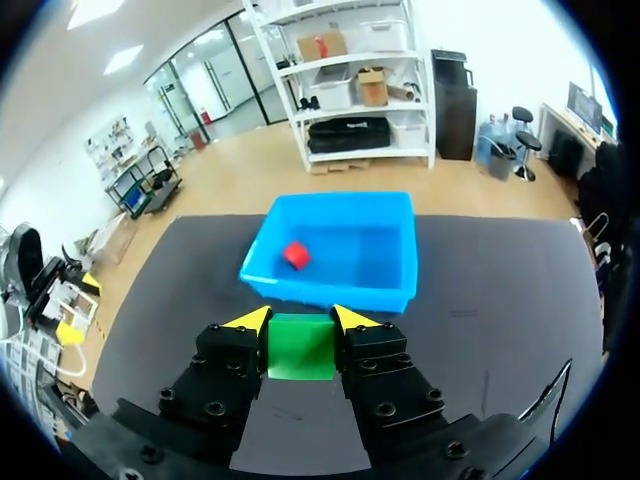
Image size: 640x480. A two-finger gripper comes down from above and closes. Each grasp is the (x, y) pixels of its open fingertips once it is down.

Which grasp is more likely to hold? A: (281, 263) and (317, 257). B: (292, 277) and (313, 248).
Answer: B

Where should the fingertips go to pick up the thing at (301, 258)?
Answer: [[289, 276], [307, 246]]

